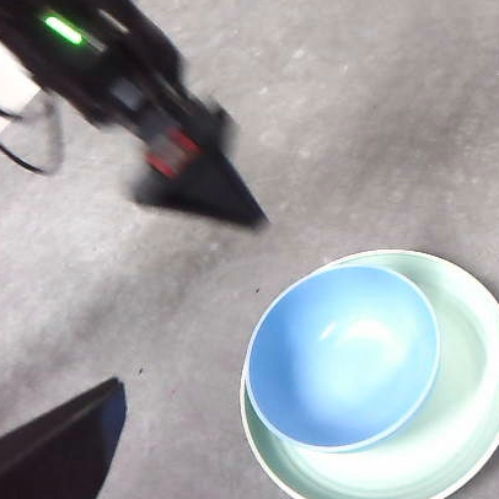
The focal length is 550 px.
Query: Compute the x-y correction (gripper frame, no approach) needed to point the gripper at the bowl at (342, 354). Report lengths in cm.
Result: 1.0cm to the right, 14.9cm down.
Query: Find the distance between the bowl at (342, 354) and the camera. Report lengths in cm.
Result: 42.5cm.
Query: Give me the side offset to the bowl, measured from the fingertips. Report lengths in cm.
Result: 1.0cm to the right.
